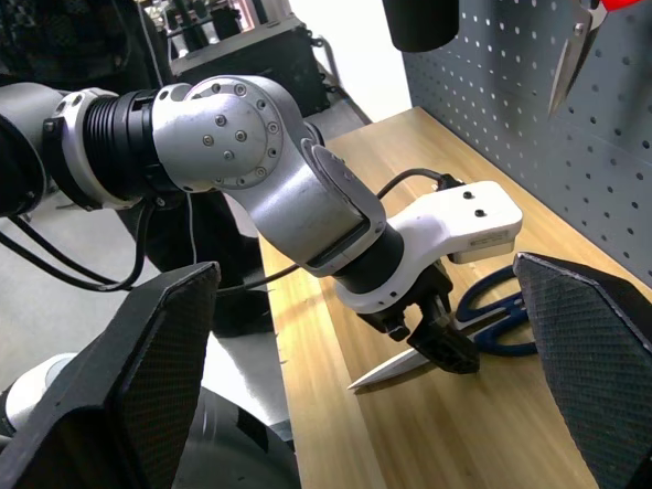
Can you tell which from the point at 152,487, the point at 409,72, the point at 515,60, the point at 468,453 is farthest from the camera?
the point at 409,72

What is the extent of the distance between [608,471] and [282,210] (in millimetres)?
177

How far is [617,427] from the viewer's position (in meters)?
0.069

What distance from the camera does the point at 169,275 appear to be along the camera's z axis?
0.089 metres

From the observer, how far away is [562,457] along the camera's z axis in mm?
253

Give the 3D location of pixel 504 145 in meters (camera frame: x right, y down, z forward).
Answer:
(0.197, -0.109, 0.479)

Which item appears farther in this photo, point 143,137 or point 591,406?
point 143,137

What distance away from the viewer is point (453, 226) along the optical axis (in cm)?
24.8

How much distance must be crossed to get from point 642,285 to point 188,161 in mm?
339

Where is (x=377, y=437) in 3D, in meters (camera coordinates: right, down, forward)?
(0.035, 0.130, 0.292)

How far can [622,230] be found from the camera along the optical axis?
33.4 cm

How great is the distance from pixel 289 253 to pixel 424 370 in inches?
6.07

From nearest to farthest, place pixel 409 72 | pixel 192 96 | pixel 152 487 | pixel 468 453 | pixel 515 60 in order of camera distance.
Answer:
pixel 152 487
pixel 192 96
pixel 468 453
pixel 515 60
pixel 409 72

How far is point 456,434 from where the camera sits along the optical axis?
0.279m

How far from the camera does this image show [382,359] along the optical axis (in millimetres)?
341

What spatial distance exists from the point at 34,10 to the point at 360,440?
2.523 ft

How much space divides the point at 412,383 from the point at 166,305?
275mm

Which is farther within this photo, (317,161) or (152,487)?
(317,161)

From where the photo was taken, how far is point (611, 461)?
0.070 meters

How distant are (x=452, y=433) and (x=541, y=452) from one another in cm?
5.2

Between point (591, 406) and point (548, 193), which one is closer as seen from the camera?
point (591, 406)

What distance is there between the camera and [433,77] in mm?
622

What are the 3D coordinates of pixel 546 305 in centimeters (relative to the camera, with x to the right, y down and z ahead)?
(4.6, 1.3, 9.1)
